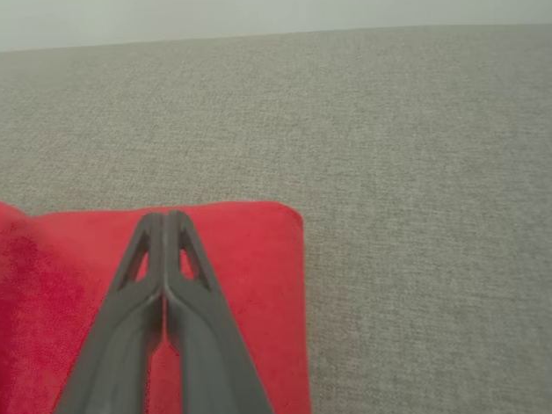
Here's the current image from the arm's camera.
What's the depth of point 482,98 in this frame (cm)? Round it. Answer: I'd say 25 centimeters.
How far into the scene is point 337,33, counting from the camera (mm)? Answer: Roughly 341 millimeters.
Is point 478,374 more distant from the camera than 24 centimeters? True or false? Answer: False.
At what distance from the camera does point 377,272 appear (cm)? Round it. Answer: 17 centimeters from the camera.
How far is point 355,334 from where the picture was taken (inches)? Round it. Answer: 6 inches, roughly.
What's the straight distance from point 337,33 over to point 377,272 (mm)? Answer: Approximately 231 millimeters.
